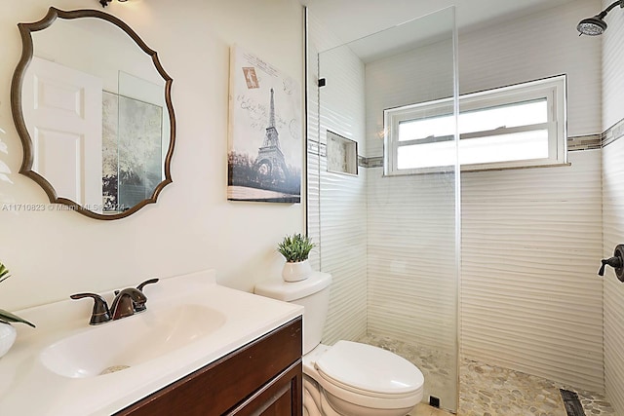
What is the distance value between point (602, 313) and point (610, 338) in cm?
19

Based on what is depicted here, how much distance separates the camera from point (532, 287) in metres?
2.14

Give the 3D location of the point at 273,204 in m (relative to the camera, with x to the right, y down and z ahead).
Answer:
(-0.21, -0.02, 1.70)

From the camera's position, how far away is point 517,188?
7.16ft

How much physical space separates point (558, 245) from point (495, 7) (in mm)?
1655

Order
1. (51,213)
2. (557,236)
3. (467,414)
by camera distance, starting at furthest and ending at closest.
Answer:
1. (557,236)
2. (467,414)
3. (51,213)

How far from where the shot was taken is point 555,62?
2.06m

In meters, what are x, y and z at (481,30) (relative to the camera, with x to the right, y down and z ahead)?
(1.27, -1.33, 2.29)

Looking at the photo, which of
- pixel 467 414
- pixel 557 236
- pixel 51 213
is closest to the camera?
pixel 51 213

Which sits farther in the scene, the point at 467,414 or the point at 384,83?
the point at 384,83

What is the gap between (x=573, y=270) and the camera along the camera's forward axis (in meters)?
2.02

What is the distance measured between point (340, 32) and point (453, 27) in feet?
2.66

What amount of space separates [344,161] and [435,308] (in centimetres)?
121

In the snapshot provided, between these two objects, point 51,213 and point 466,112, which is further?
point 466,112

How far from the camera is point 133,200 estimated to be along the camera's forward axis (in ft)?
3.46

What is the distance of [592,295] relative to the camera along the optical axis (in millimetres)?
1963

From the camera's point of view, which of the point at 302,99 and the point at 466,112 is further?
the point at 466,112

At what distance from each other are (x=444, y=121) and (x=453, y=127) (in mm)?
98

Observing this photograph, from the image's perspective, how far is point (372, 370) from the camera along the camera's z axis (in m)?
1.39

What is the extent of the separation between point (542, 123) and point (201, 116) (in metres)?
2.27

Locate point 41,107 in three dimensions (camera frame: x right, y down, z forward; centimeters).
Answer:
(-75, -28, 85)

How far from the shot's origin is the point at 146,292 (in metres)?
1.08

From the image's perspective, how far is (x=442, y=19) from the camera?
6.25 feet
